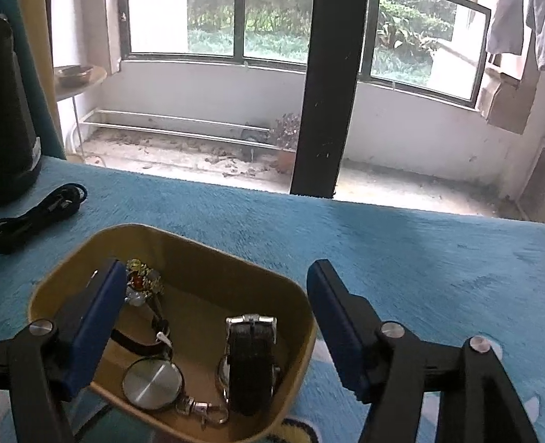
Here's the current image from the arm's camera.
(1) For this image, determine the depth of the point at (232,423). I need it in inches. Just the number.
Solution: 6.4
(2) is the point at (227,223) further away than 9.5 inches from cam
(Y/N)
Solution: Y
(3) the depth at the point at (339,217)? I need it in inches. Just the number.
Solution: 13.0
